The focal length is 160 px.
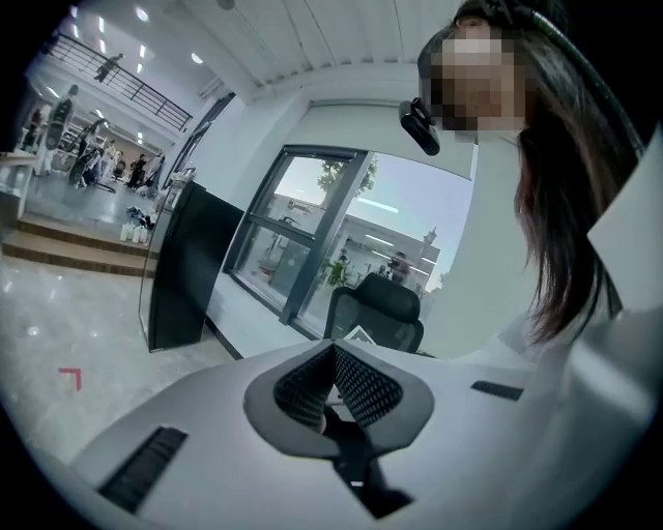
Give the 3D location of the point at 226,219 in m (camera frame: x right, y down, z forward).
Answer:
(-0.626, -0.264, 0.812)

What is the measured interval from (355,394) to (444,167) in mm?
1347

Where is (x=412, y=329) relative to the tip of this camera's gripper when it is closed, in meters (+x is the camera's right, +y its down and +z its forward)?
(0.420, 0.293, 0.620)

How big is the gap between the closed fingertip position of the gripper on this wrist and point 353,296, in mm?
708

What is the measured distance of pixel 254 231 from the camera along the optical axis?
1.539m

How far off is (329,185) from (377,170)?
0.413 meters

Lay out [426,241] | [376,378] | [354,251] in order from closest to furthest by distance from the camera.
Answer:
[376,378] < [426,241] < [354,251]

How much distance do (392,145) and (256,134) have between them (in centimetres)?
135.2

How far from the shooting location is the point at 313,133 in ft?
4.177

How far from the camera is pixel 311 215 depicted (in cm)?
127.4

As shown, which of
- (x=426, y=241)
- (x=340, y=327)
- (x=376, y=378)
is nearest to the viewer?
(x=376, y=378)

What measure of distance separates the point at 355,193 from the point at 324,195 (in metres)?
0.269

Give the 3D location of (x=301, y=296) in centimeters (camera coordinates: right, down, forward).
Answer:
(-22.5, 25.2, 117.4)

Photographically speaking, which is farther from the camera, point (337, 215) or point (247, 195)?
point (247, 195)

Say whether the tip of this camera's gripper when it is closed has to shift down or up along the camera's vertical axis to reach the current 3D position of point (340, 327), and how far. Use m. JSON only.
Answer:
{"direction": "down", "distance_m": 0.264}

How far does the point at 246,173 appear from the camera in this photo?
125.6 centimetres

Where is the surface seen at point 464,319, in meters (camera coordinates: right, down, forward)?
(0.785, 0.327, 0.725)

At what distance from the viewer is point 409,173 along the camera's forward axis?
3.287ft

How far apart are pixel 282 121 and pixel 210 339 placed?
217.5cm

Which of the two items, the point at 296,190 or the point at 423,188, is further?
the point at 296,190

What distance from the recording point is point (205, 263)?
0.796 metres

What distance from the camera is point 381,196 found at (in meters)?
1.078

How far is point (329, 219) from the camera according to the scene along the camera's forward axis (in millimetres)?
1168

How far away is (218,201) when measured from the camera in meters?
0.718

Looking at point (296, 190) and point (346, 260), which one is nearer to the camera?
point (346, 260)

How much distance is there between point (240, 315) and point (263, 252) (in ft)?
2.182

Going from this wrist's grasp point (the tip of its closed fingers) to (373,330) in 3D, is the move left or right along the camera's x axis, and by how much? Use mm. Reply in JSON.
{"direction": "right", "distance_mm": 205}
